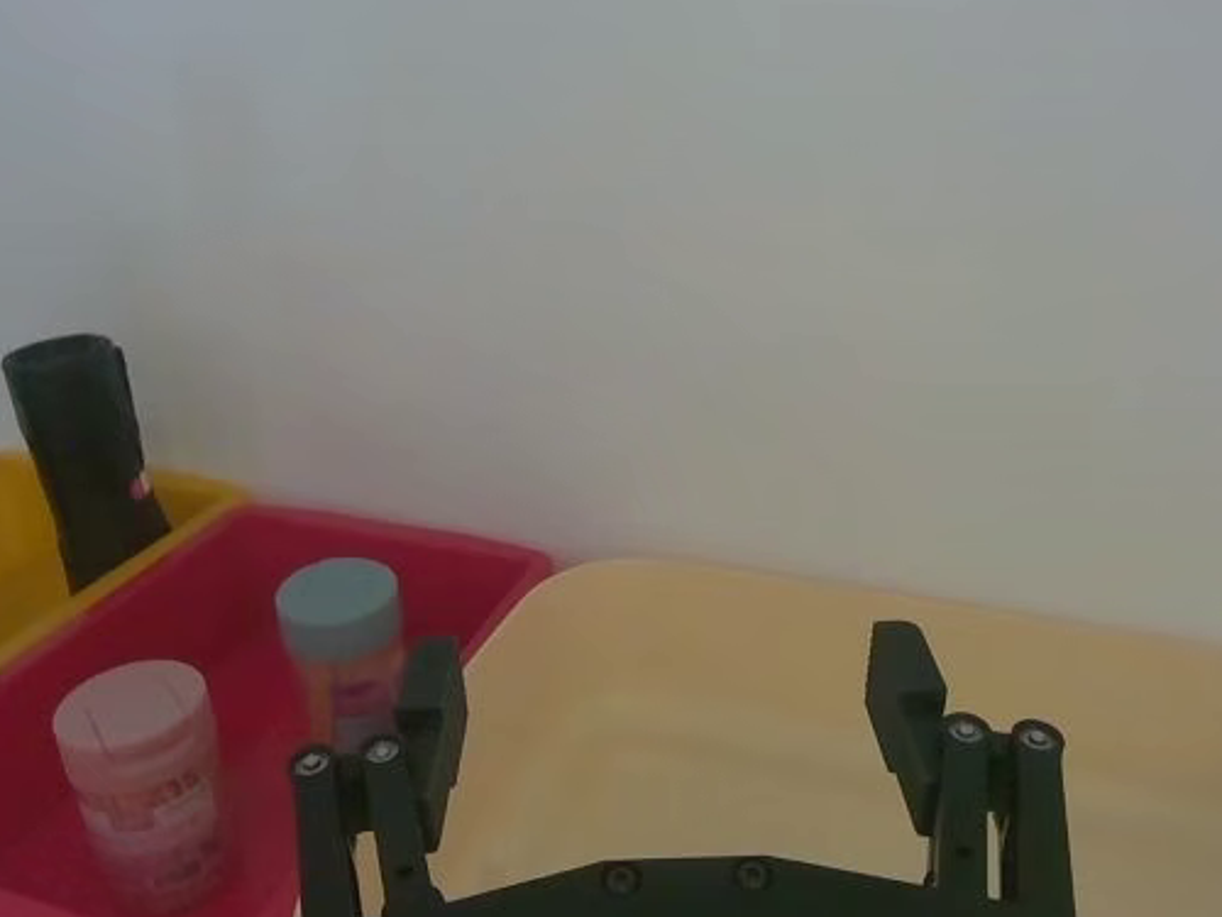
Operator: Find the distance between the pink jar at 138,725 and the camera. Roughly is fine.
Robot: Around 0.32m.
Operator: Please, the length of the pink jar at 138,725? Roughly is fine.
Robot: Looks like 0.09m.
